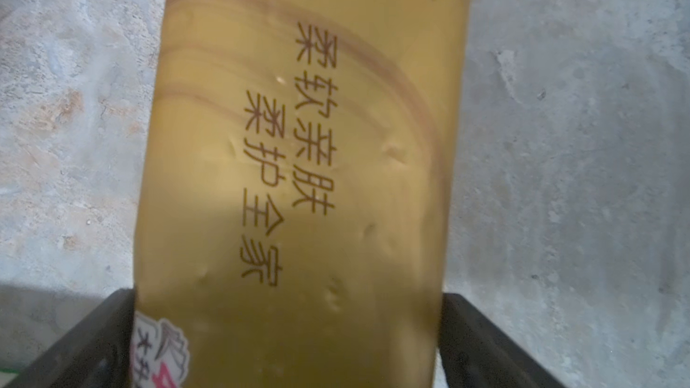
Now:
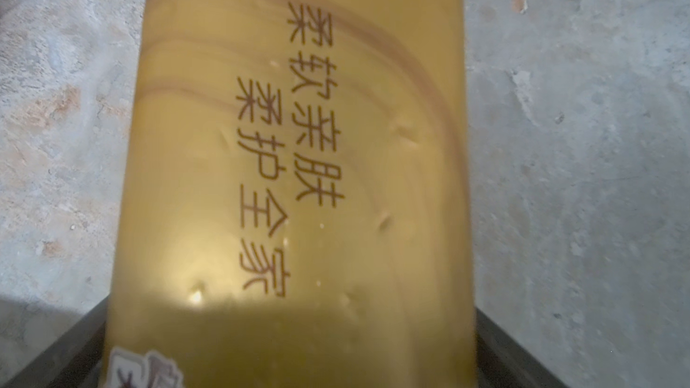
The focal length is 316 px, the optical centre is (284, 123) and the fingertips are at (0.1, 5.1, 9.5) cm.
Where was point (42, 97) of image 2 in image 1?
[46, 102]
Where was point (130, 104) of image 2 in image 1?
[138, 106]
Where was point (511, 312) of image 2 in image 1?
[493, 275]
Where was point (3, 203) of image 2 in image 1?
[22, 203]
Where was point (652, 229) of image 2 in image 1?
[624, 195]
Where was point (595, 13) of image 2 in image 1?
out of view
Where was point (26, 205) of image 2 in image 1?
[43, 204]
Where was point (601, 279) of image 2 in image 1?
[576, 242]
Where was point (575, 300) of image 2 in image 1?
[551, 262]
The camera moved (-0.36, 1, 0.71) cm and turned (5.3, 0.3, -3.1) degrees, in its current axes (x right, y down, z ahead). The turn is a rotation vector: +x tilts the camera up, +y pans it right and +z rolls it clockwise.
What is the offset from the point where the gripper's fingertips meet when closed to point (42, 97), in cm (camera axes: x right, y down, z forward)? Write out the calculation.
Same point in image 1: (46, 102)
Lens distortion: small
With the camera's turn undone = (46, 102) rotated by (-5.3, -0.3, 3.1) degrees = (45, 118)
Disparity in y = 118 − 97 = 21 px
Pixels from centre = 118 − 123 = -5 px
Depth = (focal length × move down − pixels from centre × move ahead) / disparity = (316 × 1 − (-5) × 0.71) / 21 = (316 − (-3.55)) / 21 = 319.55 / 21 = 15.2 cm
Right of the camera = (x − centre x) × depth / focal length = (42 − 284) × 15.2 / 316 = -11.6 cm
Down from the camera = (y − centre y) × depth / focal length = (97 − 123) × 15.2 / 316 = -1.3 cm
Offset = (right, down, depth) − fingertips = (-11.6, -1.3, 15.2) − (0.1, 5.1, 9.5) = (-11.7, -6.4, 5.7) cm
If I closed now, would that point be between the fingertips? no
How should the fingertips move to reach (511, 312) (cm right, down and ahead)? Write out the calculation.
Same point in image 1: (493, 275)
Lens distortion: small
With the camera's turn undone = (493, 275) rotated by (-5.3, -0.3, 3.1) degrees = (492, 324)
Disparity in x = 492 − 511 = -19 px
Pixels from centre = 492 − 284 = 208 px
Depth = (focal length × move right − pixels from centre × move ahead) / disparity = (316 × (-0.36) − 208 × 0.71) / (-19) = (-113.76 − 147.68) / (-19) = -261.44 / (-19) = 13.8 cm
Right of the camera ≈ 10.0 cm
Down from the camera ≈ 7.7 cm
Offset = (right, down, depth) − fingertips = (10.0, 7.7, 13.8) − (0.1, 5.1, 9.5) = (9.9, 2.6, 4.3) cm
If I closed now, would that point be between the fingertips? no
